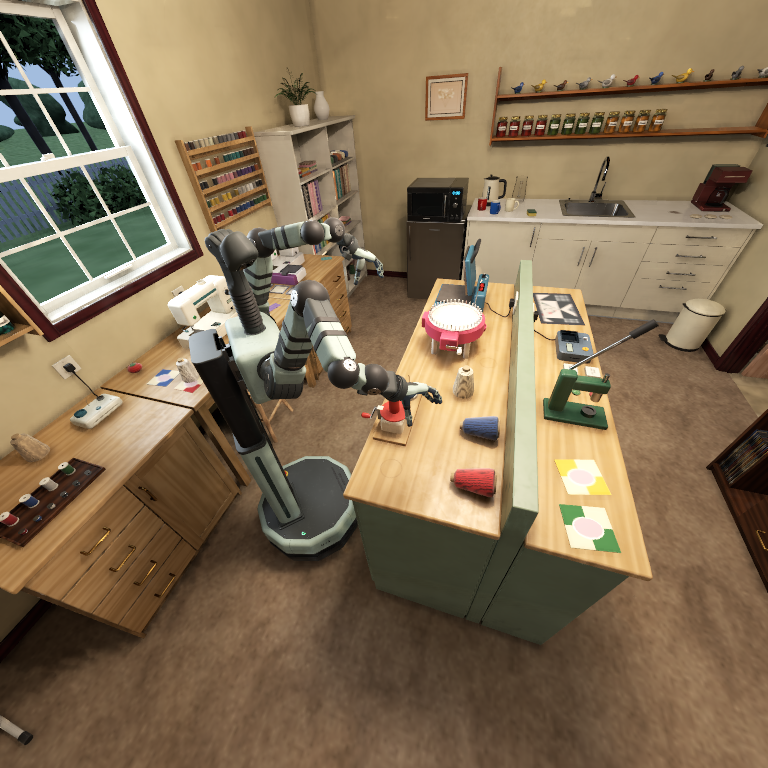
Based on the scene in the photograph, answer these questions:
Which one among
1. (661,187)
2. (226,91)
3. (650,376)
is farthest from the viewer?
(661,187)

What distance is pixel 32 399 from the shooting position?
145.2cm

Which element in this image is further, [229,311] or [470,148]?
[470,148]

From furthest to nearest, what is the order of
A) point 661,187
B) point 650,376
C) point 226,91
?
point 661,187 > point 650,376 > point 226,91

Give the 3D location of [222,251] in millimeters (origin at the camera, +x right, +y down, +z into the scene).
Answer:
(-413, -339, 841)

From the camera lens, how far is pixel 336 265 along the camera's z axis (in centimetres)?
269.7

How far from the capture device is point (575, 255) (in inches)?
114.32

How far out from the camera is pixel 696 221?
2.501 meters

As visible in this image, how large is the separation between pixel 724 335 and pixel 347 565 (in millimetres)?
3281

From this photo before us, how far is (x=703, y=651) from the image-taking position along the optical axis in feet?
4.497

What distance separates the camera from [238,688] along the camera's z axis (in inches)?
54.05

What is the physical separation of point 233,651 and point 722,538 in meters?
2.451

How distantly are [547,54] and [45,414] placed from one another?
13.305 ft

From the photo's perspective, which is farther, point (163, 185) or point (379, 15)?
point (379, 15)

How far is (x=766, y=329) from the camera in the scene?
90.18 inches

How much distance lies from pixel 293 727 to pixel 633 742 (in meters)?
1.264

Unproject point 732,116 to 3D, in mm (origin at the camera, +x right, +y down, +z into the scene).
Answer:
(2638, -2025, 2489)

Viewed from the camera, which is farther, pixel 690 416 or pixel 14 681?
pixel 690 416

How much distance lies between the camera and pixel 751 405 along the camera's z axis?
231.4 centimetres

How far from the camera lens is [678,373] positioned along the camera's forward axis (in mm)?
2595

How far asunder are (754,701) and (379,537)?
158.2 centimetres

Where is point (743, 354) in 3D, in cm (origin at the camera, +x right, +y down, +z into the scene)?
(266.9, -21.9, 244.1)

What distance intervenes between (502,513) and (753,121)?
3.724 metres
